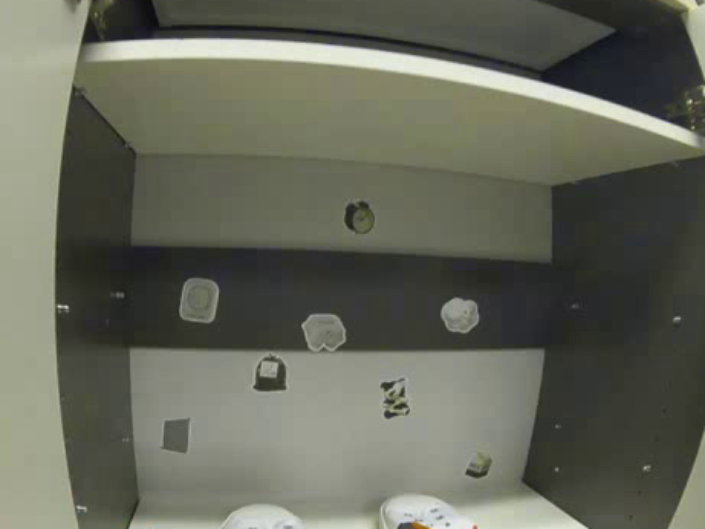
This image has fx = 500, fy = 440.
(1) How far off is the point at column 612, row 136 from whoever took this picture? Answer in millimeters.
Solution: Around 370 mm.
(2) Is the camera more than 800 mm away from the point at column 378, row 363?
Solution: no
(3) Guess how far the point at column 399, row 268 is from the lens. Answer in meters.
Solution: The camera is 0.565 m from the point at column 399, row 268.
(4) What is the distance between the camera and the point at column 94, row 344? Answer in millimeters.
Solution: Approximately 349 mm.
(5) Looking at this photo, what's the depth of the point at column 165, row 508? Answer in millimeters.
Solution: The camera is 469 mm from the point at column 165, row 508.
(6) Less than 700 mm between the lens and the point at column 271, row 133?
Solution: yes
